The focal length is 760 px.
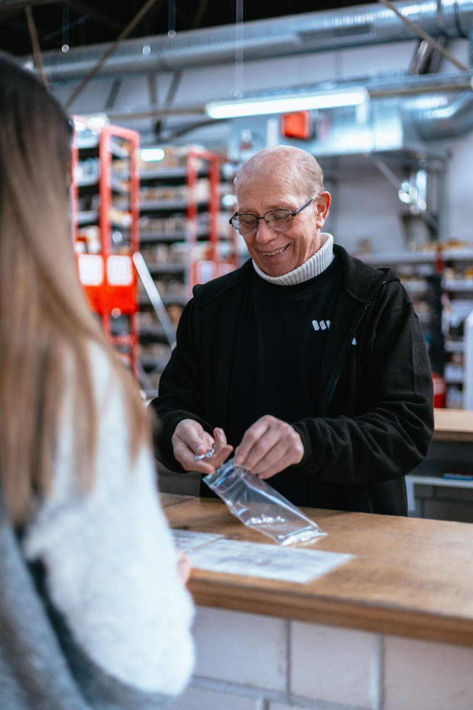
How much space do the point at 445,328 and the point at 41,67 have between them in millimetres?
5617

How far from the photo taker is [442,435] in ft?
9.73

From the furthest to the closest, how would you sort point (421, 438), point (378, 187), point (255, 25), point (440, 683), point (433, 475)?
point (378, 187) > point (255, 25) > point (433, 475) > point (421, 438) > point (440, 683)

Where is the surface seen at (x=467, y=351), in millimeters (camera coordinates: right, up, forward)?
(1689, 28, 5559)

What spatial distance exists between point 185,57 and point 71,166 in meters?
10.8

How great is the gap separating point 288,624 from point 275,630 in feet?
0.09

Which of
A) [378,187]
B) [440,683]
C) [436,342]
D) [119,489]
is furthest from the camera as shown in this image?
[378,187]

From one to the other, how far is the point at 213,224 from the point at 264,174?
9.03 metres

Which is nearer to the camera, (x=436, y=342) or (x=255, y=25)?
(x=436, y=342)

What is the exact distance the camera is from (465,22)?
365 inches

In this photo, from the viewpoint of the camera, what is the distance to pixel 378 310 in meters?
1.95

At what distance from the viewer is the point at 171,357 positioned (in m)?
2.29

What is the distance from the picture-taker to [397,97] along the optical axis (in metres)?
10.7

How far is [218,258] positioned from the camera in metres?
10.9

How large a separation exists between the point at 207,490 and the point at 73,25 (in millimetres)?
12768

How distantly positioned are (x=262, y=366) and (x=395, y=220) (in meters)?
11.0

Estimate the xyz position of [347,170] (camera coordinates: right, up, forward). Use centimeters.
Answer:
(185, 308, 1265)

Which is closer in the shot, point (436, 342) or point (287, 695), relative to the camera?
point (287, 695)

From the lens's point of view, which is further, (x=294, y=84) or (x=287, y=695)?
(x=294, y=84)

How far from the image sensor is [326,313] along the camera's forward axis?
205 cm

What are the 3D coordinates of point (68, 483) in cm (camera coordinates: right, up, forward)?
(-17, -13, 78)

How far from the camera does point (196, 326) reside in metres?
2.16

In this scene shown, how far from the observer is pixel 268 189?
6.66 feet
